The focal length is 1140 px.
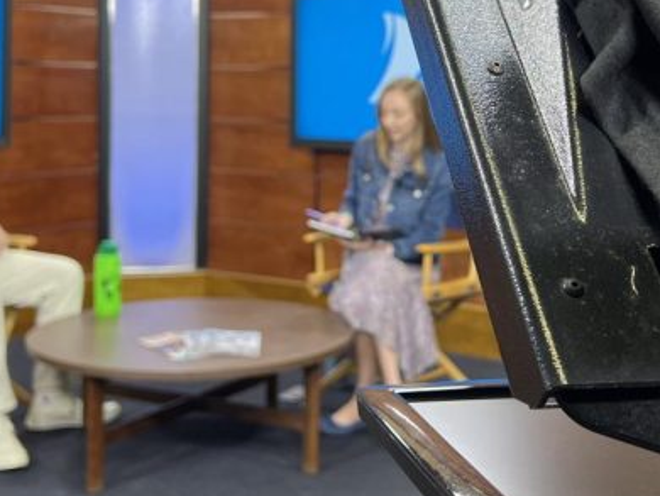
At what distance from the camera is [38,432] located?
435cm

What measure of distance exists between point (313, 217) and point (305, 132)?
153 centimetres

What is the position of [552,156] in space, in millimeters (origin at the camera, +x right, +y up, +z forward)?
(156, 64, 789)

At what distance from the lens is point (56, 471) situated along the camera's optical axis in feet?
13.0

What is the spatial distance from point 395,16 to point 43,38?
186 centimetres

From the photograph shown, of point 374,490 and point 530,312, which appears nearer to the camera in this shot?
point 530,312

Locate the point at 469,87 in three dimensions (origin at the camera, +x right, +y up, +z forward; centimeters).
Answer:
(10, 11, 80)

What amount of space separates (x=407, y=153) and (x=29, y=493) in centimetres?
186

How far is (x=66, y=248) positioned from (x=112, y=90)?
2.94 feet

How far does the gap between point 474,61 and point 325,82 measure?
5.22 meters

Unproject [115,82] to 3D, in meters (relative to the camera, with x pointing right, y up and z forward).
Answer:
(-1.19, 0.93, 6.38)

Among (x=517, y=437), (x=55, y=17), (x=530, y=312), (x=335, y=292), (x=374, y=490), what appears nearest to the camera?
(x=530, y=312)

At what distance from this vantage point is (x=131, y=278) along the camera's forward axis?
6.44 metres

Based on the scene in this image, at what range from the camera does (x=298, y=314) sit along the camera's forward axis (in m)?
4.38

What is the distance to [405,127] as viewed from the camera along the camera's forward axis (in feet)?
14.7

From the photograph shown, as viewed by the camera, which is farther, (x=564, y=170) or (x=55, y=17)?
(x=55, y=17)

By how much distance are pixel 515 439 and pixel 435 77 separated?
12.3 inches

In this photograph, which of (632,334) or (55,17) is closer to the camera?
(632,334)

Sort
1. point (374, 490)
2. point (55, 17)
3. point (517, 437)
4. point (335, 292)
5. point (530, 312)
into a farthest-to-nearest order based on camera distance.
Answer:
point (55, 17) > point (335, 292) > point (374, 490) > point (517, 437) > point (530, 312)

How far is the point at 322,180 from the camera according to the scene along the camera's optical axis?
6.12m

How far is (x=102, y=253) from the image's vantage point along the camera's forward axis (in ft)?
14.4

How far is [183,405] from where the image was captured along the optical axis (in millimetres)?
4112

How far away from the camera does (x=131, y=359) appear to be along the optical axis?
3.67 metres
